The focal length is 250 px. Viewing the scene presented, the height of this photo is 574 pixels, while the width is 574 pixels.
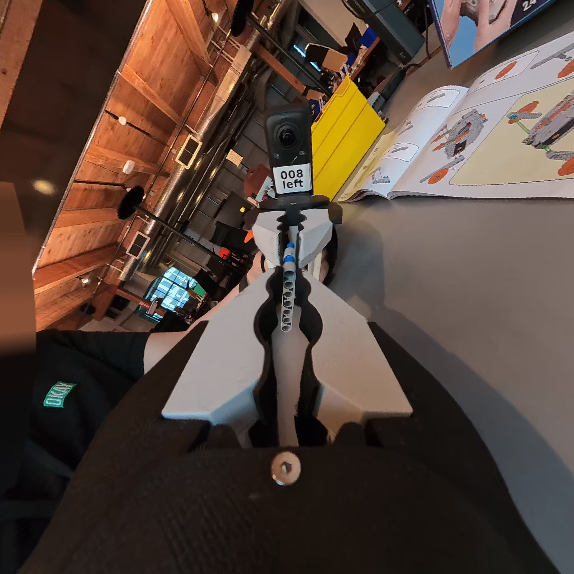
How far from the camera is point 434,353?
0.426ft

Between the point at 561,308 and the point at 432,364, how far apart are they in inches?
2.16

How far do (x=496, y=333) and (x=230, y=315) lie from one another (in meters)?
0.115

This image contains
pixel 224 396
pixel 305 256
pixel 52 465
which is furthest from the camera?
pixel 52 465

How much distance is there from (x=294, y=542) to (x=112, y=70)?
337.3cm

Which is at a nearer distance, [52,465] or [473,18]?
[473,18]

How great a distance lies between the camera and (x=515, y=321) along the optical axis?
105 millimetres

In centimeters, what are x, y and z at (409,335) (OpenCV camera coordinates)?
(7.4, 2.9, 15.0)

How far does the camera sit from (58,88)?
7.559 feet

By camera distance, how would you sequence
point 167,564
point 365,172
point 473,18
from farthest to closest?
point 365,172 > point 473,18 > point 167,564

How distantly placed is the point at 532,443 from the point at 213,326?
11.5 centimetres

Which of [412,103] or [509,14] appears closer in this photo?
[509,14]

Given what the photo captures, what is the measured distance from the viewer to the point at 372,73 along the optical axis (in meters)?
2.745

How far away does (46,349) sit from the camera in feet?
1.129

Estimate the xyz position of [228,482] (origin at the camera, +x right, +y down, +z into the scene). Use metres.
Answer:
(-0.011, 0.037, 0.048)

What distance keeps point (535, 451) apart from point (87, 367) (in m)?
0.440

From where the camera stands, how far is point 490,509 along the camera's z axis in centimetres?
4.6

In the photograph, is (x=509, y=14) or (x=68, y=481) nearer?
(x=509, y=14)

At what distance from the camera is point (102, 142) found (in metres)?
4.353

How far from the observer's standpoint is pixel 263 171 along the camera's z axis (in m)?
2.802

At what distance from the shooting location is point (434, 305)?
0.146 m

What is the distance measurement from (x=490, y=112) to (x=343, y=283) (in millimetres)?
175

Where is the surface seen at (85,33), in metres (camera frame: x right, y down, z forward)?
(-1.682, -2.121, 2.200)
